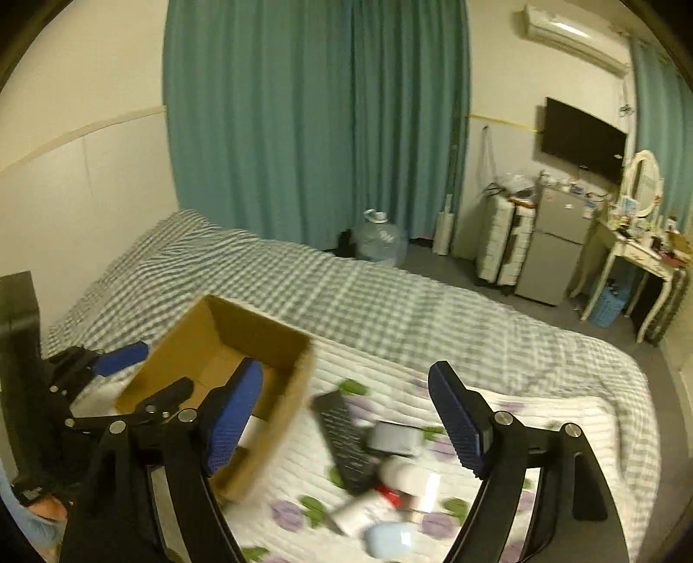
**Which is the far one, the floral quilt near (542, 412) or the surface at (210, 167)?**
As for the floral quilt near (542, 412) and the surface at (210, 167), the farther away is the surface at (210, 167).

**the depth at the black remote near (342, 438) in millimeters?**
The camera sees the black remote near (342, 438) at a depth of 303 millimetres.

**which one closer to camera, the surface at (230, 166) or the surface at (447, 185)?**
When the surface at (230, 166) and the surface at (447, 185) are compared by distance to the camera, the closer is the surface at (230, 166).

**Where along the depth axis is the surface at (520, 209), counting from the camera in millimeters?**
The surface at (520, 209) is at a depth of 1290 millimetres.

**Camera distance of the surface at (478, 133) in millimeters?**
The distance from the camera to the surface at (478, 133) is 1499 millimetres.

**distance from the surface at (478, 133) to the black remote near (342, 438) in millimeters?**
distance from the surface at (478, 133) to the black remote near (342, 438) is roughly 2019 millimetres

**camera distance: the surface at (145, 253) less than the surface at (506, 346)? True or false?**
False.

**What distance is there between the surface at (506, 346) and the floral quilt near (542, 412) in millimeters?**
The distance from the surface at (506, 346) to the floral quilt near (542, 412) is 134 millimetres.

